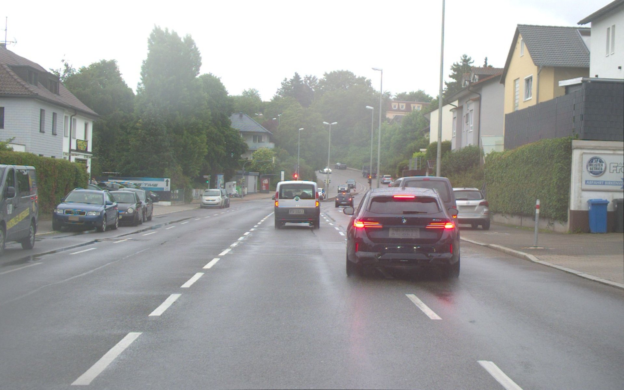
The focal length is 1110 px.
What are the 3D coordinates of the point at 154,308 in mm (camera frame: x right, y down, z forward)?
(-1948, 1454, 13917)

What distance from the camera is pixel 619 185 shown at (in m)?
35.2

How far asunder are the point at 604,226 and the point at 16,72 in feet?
144

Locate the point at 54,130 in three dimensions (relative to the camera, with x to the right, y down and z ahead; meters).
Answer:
(-16.17, -3.79, 70.41)

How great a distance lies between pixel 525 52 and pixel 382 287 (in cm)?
5628

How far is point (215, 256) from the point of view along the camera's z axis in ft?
80.6

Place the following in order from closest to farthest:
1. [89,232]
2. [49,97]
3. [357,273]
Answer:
[357,273] < [89,232] < [49,97]

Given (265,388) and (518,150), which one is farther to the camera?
(518,150)

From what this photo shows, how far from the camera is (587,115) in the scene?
35.6 m

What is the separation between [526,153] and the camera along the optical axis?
140ft

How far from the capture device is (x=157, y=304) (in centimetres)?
1431

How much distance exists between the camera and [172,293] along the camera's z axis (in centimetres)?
1577

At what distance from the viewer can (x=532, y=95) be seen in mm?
68794

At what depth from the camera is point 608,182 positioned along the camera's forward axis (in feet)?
116

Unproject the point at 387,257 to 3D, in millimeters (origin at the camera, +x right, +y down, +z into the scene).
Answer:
(1220, 1040, 17473)

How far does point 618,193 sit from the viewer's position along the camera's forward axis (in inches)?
1382

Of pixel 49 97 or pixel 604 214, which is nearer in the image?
pixel 604 214

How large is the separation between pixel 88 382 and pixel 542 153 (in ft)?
106

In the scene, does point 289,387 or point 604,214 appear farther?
point 604,214

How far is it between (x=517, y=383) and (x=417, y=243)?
8.73 meters

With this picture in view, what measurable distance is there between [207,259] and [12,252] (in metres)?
4.08

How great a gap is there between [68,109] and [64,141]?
2.18 meters

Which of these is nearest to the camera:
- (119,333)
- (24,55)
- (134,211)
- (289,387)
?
(289,387)
